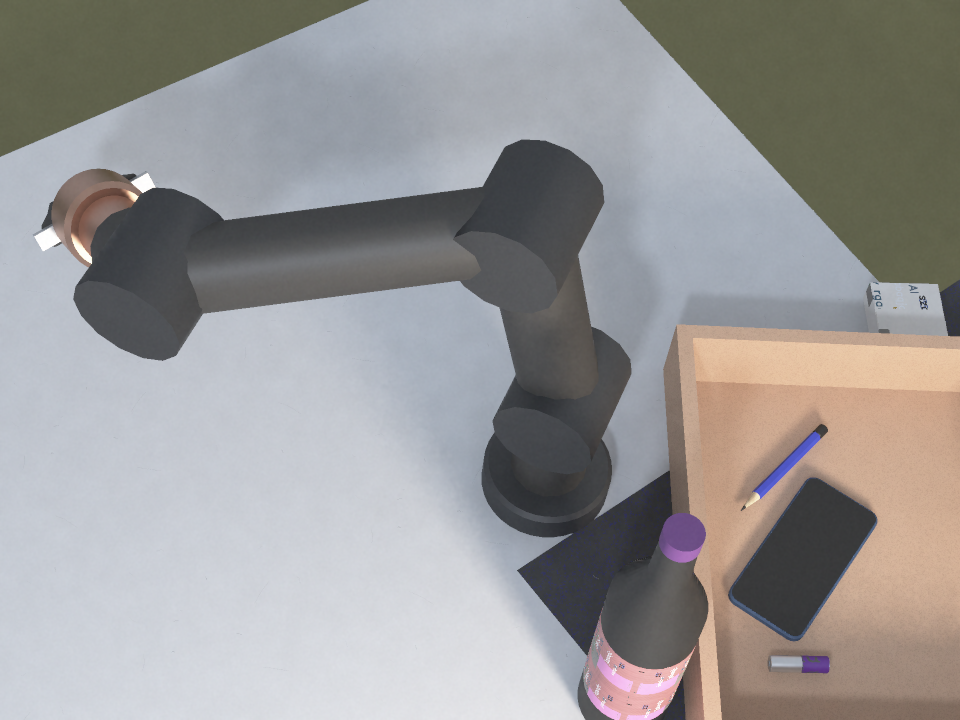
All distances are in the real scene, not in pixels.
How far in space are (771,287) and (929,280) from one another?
47.35 inches

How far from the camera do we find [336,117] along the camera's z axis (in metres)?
1.783

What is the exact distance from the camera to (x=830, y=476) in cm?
159.3

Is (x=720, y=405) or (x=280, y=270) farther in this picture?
(x=720, y=405)

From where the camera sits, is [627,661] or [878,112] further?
[878,112]

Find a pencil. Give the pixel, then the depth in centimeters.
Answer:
(786, 465), 158.5 centimeters

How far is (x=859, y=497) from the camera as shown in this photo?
5.193 ft

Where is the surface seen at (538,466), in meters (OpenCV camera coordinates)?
(0.049, 0.088, 1.457)

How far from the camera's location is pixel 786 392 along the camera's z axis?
1638 mm

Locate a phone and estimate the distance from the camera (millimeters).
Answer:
(802, 559), 1535 millimeters

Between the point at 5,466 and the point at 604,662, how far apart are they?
1.847 feet

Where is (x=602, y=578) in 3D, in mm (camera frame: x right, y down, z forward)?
(106, 190, 1524)

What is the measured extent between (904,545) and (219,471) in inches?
24.05

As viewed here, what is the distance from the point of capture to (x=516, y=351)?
136.8cm

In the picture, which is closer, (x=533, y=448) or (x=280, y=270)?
(x=280, y=270)

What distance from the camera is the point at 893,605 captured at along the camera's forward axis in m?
1.527

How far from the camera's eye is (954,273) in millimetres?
2837

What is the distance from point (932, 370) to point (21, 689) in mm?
854

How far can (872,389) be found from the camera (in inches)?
64.85
